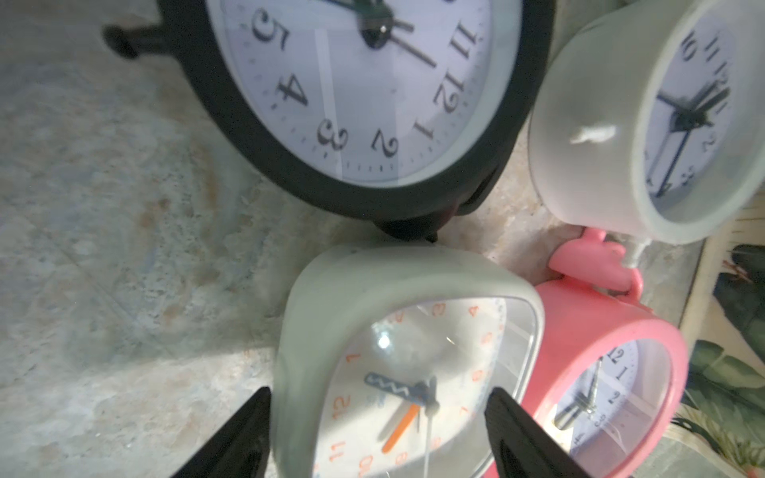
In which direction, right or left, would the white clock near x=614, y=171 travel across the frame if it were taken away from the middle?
Right.
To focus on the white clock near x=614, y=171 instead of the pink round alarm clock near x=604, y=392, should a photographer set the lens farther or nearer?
Nearer.
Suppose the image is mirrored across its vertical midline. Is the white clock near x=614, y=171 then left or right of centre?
Left.
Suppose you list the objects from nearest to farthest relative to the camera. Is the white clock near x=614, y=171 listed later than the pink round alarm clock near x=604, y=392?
No.
